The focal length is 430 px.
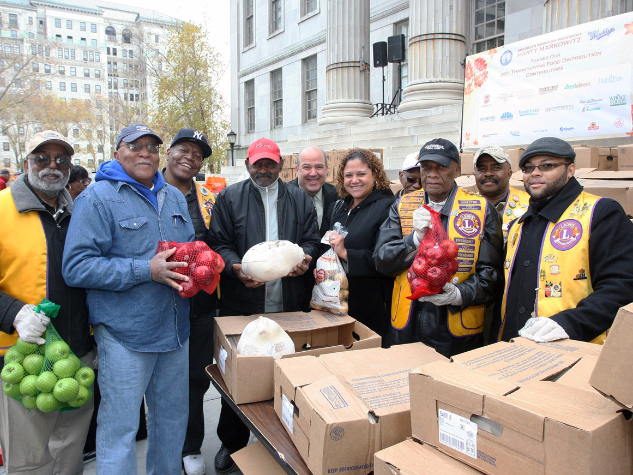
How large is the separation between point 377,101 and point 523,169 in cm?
1318

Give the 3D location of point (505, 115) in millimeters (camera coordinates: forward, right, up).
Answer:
(6741, 2933, 1890)

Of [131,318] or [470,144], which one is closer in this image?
[131,318]

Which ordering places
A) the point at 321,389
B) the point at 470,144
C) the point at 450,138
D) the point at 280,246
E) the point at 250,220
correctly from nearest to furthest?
1. the point at 321,389
2. the point at 280,246
3. the point at 250,220
4. the point at 470,144
5. the point at 450,138

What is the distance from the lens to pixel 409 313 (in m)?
2.60

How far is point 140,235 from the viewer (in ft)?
7.52

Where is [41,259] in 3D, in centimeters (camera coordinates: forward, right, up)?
(212, -140, -11)

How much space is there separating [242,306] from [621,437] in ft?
7.21

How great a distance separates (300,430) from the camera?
161 cm

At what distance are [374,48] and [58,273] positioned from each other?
13183 millimetres

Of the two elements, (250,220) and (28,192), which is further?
(250,220)

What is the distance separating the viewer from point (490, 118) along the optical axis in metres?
6.91

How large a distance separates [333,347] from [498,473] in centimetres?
103

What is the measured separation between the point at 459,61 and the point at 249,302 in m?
8.98

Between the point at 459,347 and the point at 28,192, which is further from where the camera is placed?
the point at 459,347

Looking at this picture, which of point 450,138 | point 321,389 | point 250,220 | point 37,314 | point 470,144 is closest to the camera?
point 321,389

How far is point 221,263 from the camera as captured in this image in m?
2.30

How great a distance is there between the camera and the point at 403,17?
45.0ft

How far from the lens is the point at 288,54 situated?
18176 mm

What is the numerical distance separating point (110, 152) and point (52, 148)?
5092cm

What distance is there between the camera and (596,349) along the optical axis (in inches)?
65.2

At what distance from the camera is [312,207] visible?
317 cm

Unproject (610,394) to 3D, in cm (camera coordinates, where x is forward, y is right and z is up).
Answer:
(113, 75, -40)
